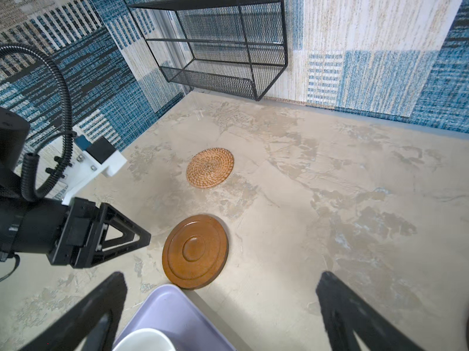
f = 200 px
### The rattan coaster at (210, 166) less wide than 260 millimetres? Reply YES or NO.
YES

### Give the depth of the rattan coaster at (210, 166) relative to the camera. Write numbers in words.
Four hundred twenty-eight millimetres

### I'd like the distance from the camera to the lavender tray at (167, 312). Write numbers in words.
Two hundred seventy-seven millimetres

